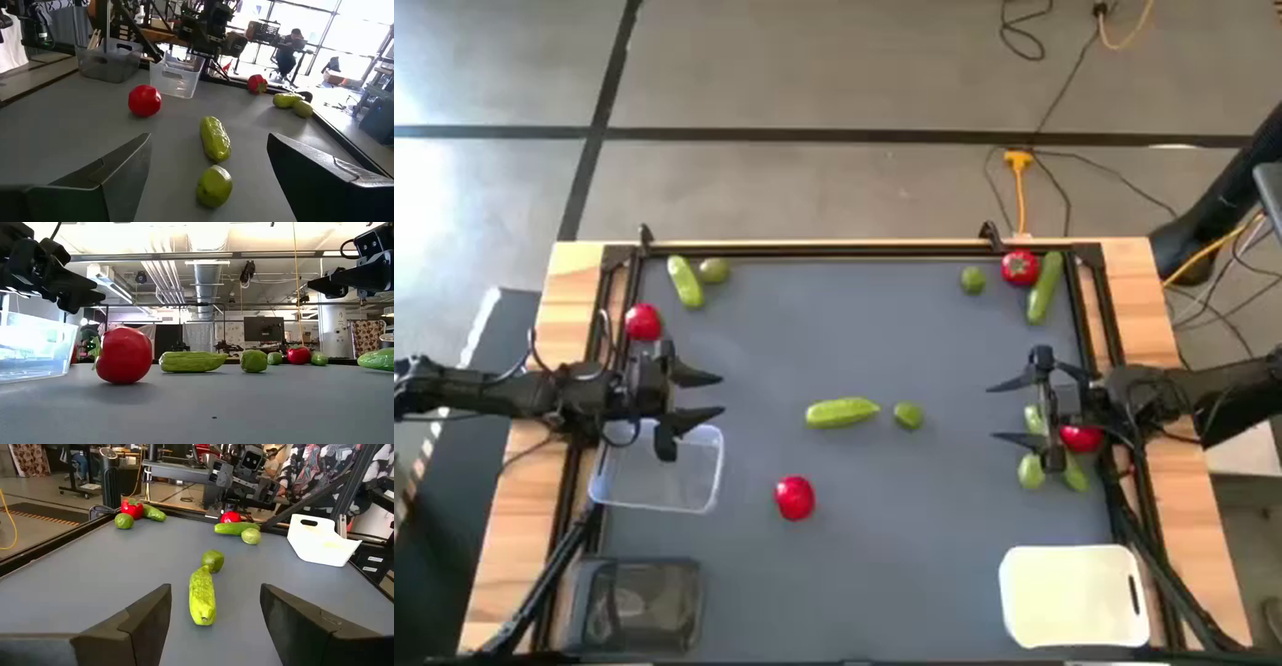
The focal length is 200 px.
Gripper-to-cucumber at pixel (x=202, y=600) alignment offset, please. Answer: 0.2 inches to the left / 3.9 inches down
